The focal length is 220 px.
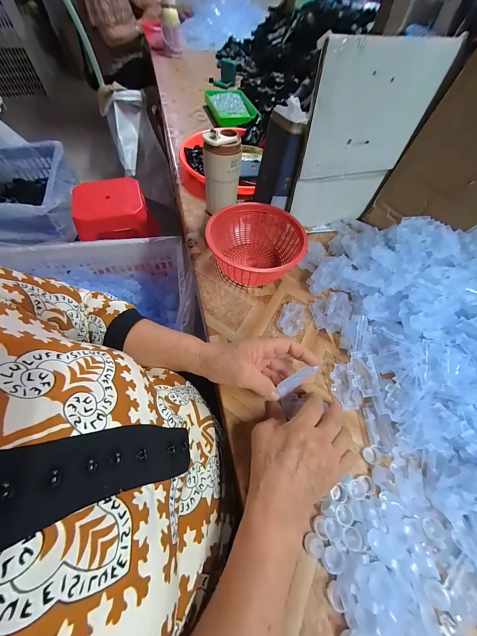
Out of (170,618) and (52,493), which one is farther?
(170,618)

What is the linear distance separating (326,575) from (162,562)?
205 millimetres

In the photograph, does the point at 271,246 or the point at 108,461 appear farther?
the point at 271,246

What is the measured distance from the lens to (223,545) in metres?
0.28

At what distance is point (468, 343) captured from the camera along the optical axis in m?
0.32

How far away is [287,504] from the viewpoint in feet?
0.73

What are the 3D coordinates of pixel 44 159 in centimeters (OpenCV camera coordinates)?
(-112.0, -91.6, 128.4)

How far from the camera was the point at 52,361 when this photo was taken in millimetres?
176

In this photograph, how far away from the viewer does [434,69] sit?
34.9 centimetres

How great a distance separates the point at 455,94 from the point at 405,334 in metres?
0.39

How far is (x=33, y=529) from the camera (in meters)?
0.12

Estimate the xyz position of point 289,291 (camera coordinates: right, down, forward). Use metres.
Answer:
(0.101, -0.054, 0.444)

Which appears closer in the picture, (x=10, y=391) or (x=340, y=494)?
(x=10, y=391)

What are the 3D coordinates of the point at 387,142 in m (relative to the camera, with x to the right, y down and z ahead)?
(0.282, -0.331, 0.419)

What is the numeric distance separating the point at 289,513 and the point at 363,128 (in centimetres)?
57.8

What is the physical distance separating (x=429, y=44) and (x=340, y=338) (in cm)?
45.1

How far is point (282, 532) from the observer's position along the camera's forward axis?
0.21 m

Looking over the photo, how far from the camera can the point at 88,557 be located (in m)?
0.12

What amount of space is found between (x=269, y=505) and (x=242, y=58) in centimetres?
165.3

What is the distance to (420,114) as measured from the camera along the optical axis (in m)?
0.39

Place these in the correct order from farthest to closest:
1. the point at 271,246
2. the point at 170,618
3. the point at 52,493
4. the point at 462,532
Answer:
1. the point at 271,246
2. the point at 462,532
3. the point at 170,618
4. the point at 52,493

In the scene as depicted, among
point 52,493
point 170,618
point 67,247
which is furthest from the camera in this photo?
point 67,247

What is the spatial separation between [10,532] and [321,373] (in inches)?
14.00
